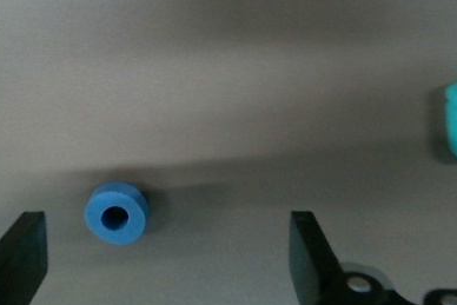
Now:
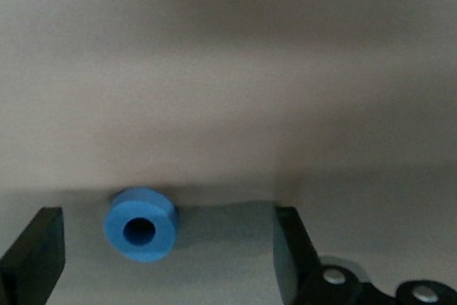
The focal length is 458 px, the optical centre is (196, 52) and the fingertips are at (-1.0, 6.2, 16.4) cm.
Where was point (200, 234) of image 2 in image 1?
[168, 219]
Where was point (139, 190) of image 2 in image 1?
[114, 183]
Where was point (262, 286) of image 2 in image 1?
[222, 263]
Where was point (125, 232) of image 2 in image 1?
[102, 219]
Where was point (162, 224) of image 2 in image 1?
[134, 211]
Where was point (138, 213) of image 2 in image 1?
[113, 203]
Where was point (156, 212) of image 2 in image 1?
[128, 201]
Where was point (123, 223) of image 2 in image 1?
[100, 211]
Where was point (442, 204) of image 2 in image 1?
[365, 187]
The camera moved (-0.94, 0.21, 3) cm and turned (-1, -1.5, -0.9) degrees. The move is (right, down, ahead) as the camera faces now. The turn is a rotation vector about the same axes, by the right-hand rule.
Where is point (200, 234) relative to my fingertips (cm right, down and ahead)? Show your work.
Match in image 1: (168, 219)
Lens distortion: small
Corrected for the turn = (168, 219) rotated by (1, 1.5, 0.9) degrees = (178, 209)
Disparity in y = 209 - 234 = -25 px
Pixels from centre = 209 - 52 = 157 px
Depth = (focal length * move down - pixels from centre * move ahead) / disparity = (458 * 0.21 - 157 * 3) / (-25) = (96.18 - 471) / (-25) = -374.82 / (-25) = 15.0 cm
Right of the camera = (x - centre x) * depth / focal length = (200 - 196) * 15.0 / 458 = 0.1 cm
Down from the camera = (y - centre y) * depth / focal length = (234 - 52) * 15.0 / 458 = 6.0 cm
From the fingertips = (right, down, depth) - fingertips = (0.1, 6.0, 15.0) - (-1.0, 6.2, 16.4) = (1.1, -0.2, -1.4) cm
Between the fingers? yes
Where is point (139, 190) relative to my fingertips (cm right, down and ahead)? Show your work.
Match in image 1: (114, 183)
Lens distortion: small
Corrected for the turn = (114, 183) rotated by (1, 1.5, 0.9) degrees = (125, 173)
Disparity in y = 173 - 190 = -17 px
Pixels from centre = 173 - 52 = 121 px
Depth = (focal length * move down - pixels from centre * move ahead) / disparity = (458 * 0.21 - 121 * 3) / (-17) = (96.18 - 363) / (-17) = -266.82 / (-17) = 15.7 cm
Right of the camera = (x - centre x) * depth / focal length = (139 - 196) * 15.7 / 458 = -2.0 cm
Down from the camera = (y - centre y) * depth / focal length = (190 - 52) * 15.7 / 458 = 4.7 cm
From the fingertips = (right, down, depth) - fingertips = (-2.0, 4.7, 15.7) - (-1.0, 6.2, 16.4) = (-1.0, -1.5, -0.7) cm
Between the fingers? maybe
